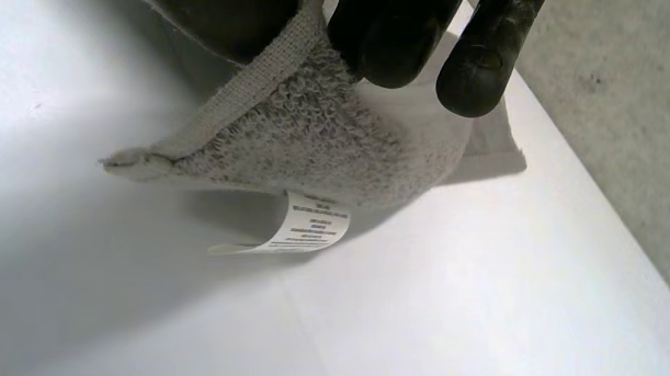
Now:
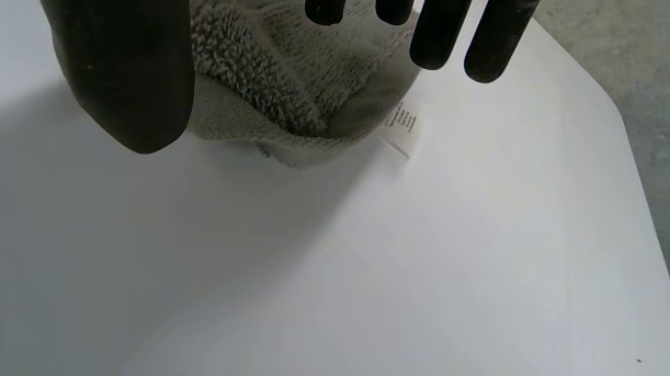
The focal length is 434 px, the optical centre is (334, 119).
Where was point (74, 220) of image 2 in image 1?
out of view
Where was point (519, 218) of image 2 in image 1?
out of view
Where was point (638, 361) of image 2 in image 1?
out of view
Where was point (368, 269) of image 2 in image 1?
out of view
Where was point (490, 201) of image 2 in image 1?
out of view
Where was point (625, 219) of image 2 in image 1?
out of view
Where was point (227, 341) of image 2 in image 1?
out of view
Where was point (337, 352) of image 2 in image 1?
out of view
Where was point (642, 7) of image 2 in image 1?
out of view
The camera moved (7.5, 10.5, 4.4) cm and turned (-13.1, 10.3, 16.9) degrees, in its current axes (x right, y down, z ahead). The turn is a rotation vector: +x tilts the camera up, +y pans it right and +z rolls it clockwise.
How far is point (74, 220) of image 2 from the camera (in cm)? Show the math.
Match in image 1: out of view, so can't triangulate
Estimated depth ≈ 10.7 cm
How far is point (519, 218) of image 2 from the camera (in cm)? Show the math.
Match in image 1: out of view, so can't triangulate
Estimated depth ≈ 23.6 cm
